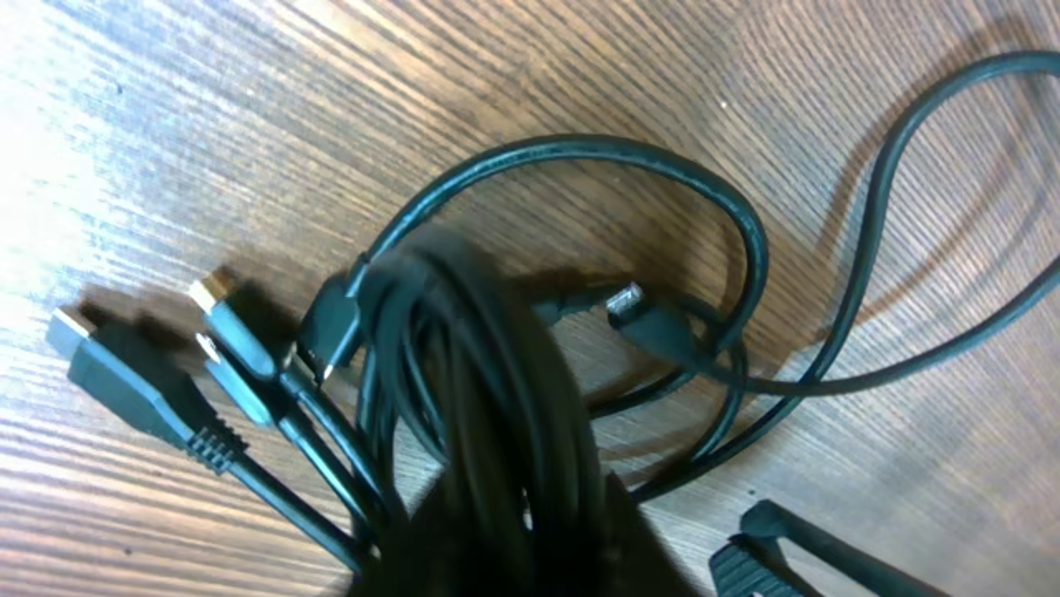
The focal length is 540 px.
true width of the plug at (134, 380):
1.7 cm
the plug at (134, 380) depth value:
12.4 cm
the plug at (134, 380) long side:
5.3 cm
